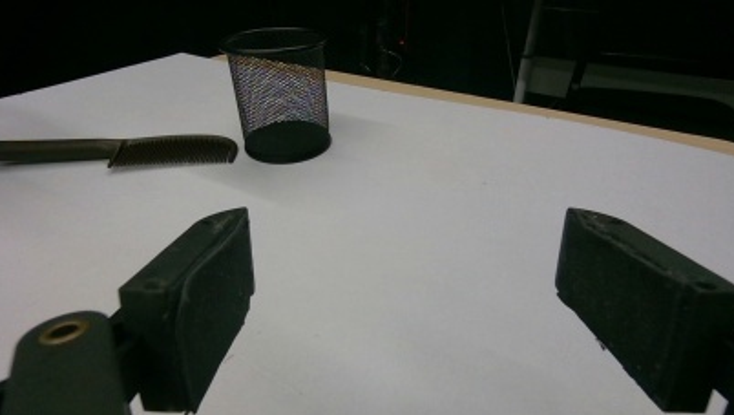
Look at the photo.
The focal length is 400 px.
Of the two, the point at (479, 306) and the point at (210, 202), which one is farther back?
The point at (210, 202).
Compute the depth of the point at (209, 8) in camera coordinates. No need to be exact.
About 1.4 m.
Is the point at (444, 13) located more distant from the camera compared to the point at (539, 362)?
Yes.
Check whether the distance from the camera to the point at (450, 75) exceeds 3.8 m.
No.
